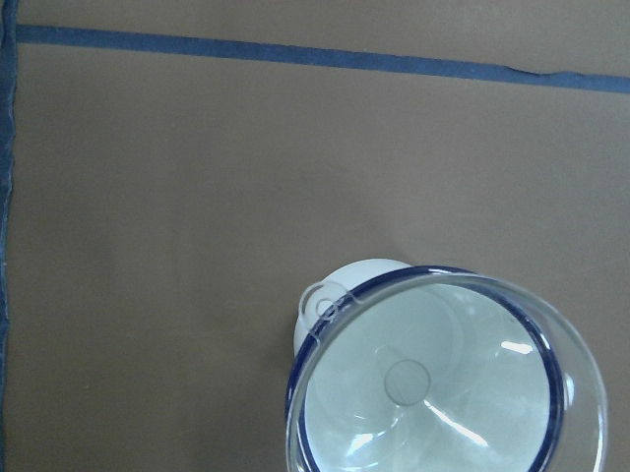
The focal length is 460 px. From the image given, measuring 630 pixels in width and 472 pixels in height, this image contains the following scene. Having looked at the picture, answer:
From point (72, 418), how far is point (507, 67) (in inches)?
12.96

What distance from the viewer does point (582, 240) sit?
28.5 centimetres

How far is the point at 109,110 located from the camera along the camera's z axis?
25.7 centimetres

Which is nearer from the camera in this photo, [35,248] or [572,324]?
[35,248]

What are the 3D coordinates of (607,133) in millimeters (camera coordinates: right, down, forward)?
(181, -66, 283)

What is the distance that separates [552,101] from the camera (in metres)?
0.279

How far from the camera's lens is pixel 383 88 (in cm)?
27.0

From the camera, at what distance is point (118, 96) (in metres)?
0.257

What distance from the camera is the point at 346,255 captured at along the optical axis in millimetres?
272

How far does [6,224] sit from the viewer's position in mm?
254

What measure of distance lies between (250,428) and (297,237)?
0.117m

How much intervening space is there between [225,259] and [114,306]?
6.8cm

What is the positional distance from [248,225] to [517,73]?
18.6 cm

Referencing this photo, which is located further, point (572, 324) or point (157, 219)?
point (572, 324)

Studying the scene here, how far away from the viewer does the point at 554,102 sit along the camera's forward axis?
27.9 cm

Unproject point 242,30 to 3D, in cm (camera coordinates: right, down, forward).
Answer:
(-4.2, -11.9, 26.1)

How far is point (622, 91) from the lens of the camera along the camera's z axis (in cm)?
28.3

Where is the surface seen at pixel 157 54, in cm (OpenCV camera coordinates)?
(-8.9, -10.4, 25.8)

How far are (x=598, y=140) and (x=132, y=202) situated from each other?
0.283 meters

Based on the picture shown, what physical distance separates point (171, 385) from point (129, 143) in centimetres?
14.2
